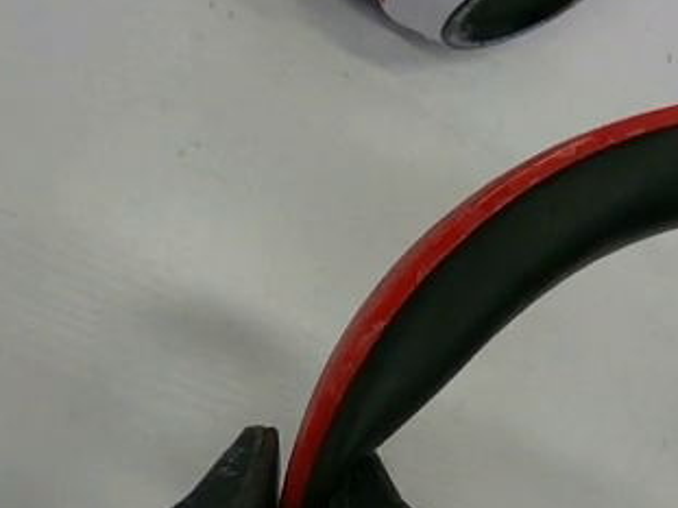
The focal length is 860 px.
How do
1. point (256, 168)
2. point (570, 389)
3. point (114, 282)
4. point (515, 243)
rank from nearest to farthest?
1. point (515, 243)
2. point (114, 282)
3. point (256, 168)
4. point (570, 389)

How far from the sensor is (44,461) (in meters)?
0.288

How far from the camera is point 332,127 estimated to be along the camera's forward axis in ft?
1.140

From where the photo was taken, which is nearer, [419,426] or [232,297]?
[232,297]

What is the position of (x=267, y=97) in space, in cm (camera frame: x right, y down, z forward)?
(-2.8, -6.0, 33.8)

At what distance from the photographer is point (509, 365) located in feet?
1.194

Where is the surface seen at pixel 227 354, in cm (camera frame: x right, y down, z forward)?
(-4.2, 3.8, 31.8)

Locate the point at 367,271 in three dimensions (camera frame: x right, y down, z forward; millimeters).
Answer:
(11, 8, 344)

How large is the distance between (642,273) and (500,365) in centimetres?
8.9

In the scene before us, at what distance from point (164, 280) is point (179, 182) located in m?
0.037

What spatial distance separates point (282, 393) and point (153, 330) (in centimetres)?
5.5

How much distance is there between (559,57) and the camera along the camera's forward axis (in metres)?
0.395

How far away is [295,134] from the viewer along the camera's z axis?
34.1 cm

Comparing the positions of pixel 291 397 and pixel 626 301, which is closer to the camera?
pixel 291 397

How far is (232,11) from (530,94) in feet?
0.448

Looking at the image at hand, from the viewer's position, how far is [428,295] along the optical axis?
0.112 meters

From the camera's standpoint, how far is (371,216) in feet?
1.144

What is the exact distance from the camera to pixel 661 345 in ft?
1.302

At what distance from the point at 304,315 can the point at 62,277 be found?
0.298 ft

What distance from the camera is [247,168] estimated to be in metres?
0.331

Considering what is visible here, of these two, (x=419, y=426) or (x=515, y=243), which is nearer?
(x=515, y=243)

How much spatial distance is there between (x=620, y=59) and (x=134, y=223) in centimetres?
24.0

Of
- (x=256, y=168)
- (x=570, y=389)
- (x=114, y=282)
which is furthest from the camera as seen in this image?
(x=570, y=389)
